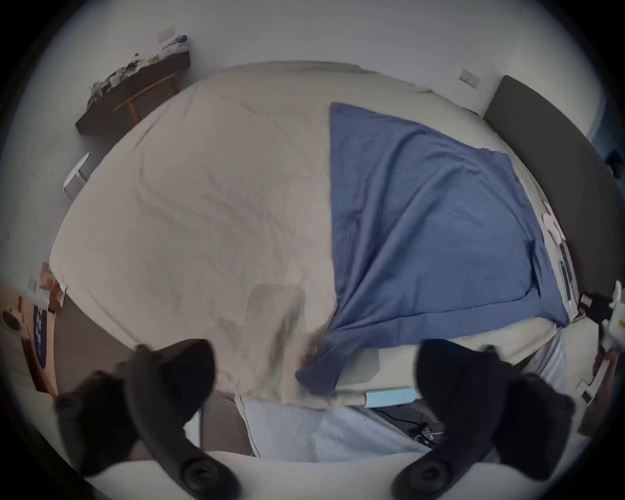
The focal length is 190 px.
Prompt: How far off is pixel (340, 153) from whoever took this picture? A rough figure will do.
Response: Approximately 27 cm.

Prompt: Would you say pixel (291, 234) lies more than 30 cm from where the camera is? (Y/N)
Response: N.

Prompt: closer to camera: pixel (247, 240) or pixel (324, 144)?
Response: Pixel (247, 240) is in front.

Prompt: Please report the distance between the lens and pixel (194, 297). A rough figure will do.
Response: It's about 16 cm away.

